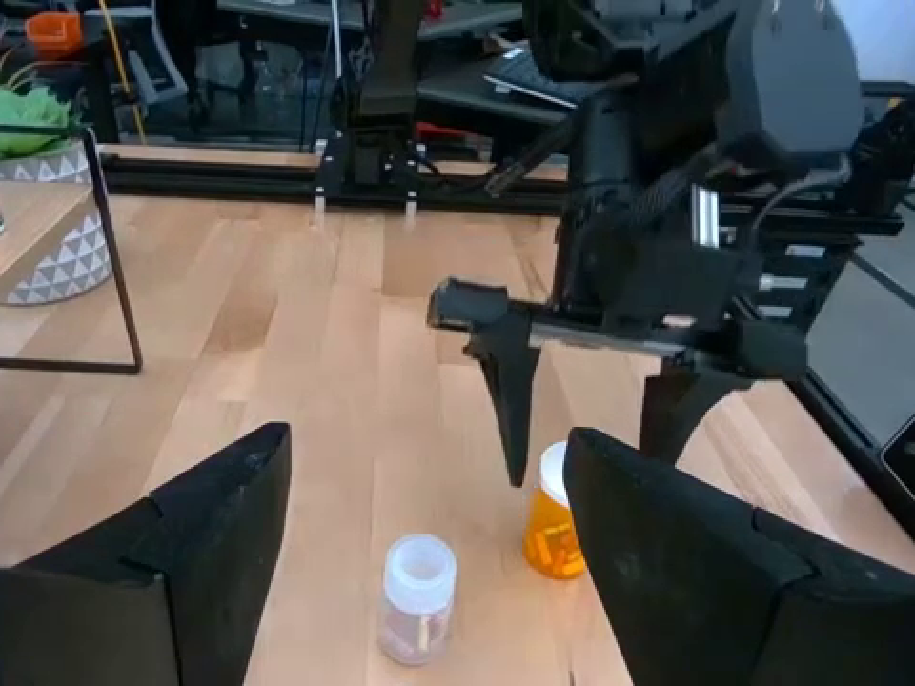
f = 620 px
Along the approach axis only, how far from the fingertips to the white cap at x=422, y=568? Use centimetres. 13.3cm.
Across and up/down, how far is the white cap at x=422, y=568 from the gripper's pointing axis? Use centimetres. Right: 1.1cm and down: 13.4cm.
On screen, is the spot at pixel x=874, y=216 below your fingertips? No.
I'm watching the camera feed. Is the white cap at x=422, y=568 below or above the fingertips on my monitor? Below.
